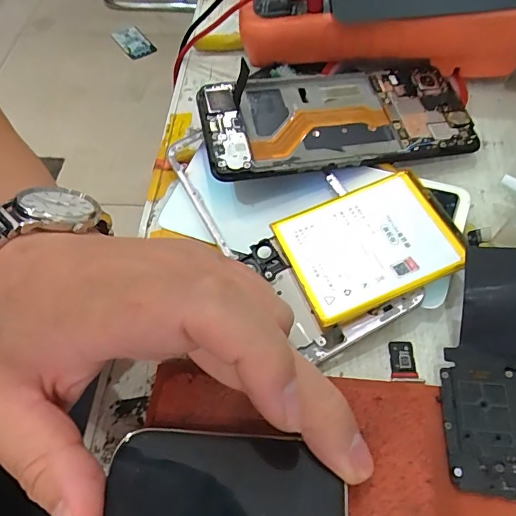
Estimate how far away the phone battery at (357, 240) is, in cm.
22.0
